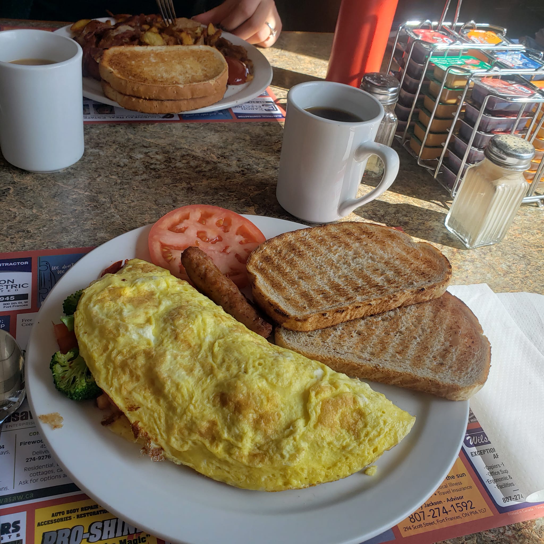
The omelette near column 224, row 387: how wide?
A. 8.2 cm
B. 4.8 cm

A.

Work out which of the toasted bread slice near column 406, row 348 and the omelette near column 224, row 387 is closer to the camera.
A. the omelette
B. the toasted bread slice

A.

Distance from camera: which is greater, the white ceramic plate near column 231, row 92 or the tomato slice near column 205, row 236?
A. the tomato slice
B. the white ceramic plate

B.

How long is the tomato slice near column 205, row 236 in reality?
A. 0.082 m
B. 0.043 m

A.

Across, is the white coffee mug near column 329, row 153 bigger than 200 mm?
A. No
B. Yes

A.

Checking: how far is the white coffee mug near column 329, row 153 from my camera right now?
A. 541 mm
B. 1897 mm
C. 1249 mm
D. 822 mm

A.

